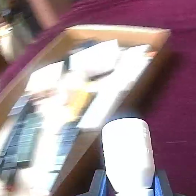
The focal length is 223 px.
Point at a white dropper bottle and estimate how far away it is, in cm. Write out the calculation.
Pixel: (130, 160)
Edges: (110, 182), (154, 176)
Size in the image = sqrt((154 - 110)^2 + (182 - 176)^2) = 44 px
Physical size: about 2.3 cm
Depth = focal length * physical size / size in the image = 223 * 2.3 / 44 = 11.7 cm
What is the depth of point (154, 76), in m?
0.26
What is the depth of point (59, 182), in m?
0.19
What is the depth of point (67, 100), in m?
0.30
